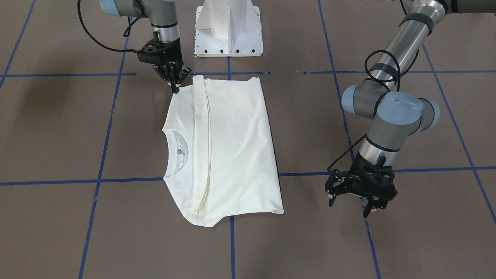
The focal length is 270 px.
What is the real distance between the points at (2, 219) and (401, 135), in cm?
105.0
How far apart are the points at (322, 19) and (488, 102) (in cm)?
70.5
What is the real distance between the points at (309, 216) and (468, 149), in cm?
61.5
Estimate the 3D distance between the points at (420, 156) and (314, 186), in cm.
37.9
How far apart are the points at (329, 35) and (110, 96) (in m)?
0.88
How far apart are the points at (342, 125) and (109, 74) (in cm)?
85.2
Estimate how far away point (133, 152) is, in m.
0.85
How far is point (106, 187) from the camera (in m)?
0.81
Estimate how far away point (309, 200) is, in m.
0.81
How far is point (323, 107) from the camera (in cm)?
96.0
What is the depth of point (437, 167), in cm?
87.9
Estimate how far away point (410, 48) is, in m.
0.70
